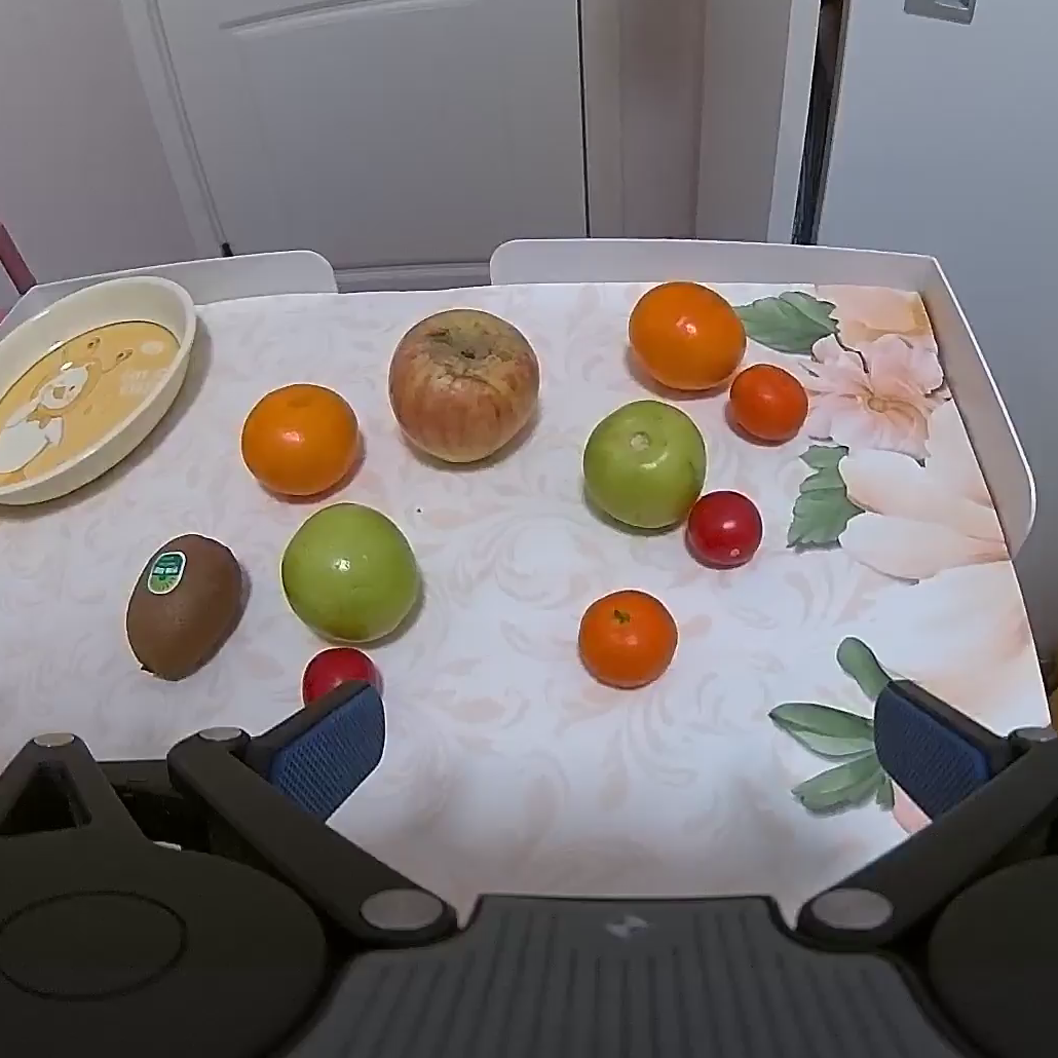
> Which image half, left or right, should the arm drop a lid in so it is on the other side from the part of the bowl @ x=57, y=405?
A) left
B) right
B)
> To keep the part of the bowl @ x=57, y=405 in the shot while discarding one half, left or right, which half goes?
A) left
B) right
B)
